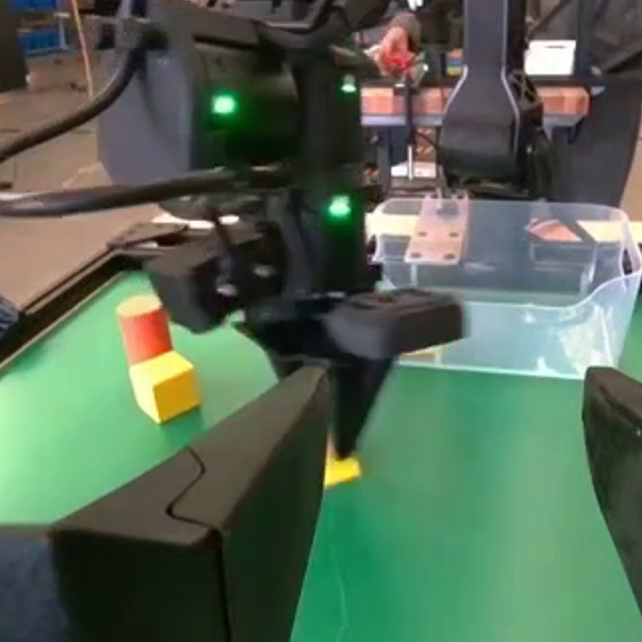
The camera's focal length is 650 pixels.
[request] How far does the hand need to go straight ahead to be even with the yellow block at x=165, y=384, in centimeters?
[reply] Roughly 25.9 cm.
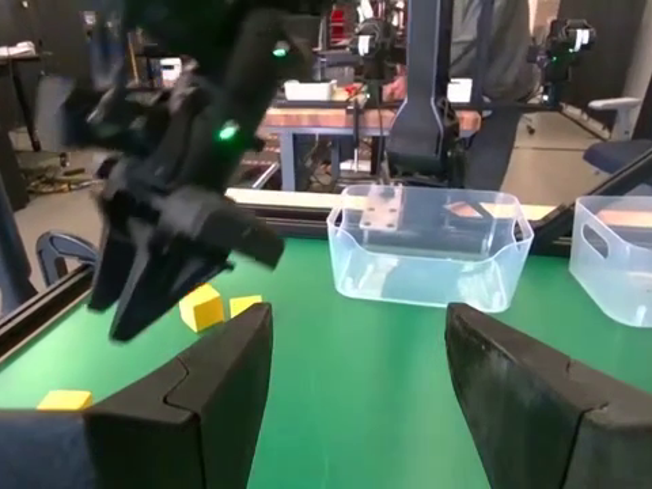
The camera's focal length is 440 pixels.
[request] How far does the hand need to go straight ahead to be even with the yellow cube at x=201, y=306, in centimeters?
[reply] Roughly 26.2 cm.
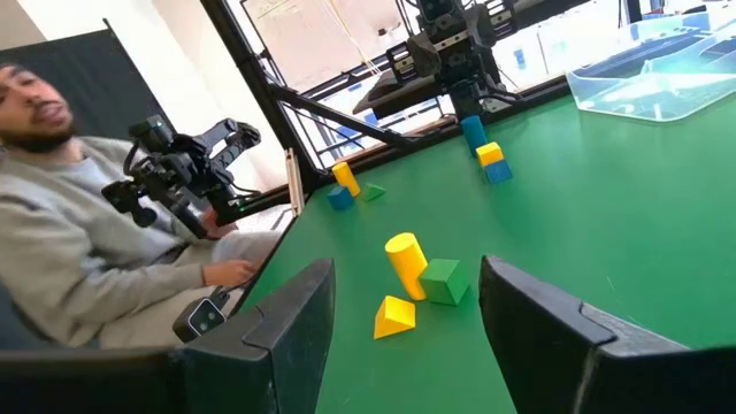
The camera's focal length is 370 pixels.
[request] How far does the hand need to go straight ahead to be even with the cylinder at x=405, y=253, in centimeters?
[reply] Roughly 20.8 cm.
